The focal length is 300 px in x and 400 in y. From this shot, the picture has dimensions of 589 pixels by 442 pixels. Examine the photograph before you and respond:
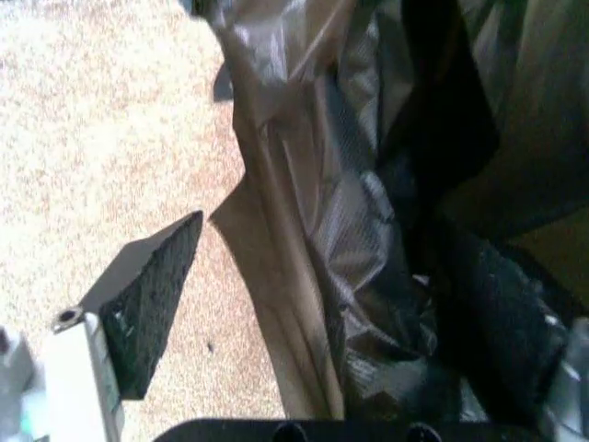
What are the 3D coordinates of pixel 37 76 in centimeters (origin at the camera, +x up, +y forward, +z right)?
(13.0, 35.0, -30.6)

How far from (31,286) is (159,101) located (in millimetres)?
202

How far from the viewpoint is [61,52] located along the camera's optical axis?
36.1 cm

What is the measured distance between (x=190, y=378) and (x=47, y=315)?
150mm

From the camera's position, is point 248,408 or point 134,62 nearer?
point 248,408

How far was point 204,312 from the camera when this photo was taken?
0.312 m

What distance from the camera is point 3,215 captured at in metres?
0.307

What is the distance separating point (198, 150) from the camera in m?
0.361

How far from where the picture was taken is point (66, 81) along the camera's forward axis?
35.4 centimetres

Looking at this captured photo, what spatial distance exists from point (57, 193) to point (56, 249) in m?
0.048

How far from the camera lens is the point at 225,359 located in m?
0.302

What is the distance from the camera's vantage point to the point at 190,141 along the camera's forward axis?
1.190ft

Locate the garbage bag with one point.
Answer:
(350, 229)

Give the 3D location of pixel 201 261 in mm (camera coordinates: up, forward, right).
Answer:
(-31, 324, -101)

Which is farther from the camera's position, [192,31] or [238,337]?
[192,31]

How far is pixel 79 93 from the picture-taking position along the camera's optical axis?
0.354 m

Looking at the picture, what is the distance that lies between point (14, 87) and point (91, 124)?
0.092m
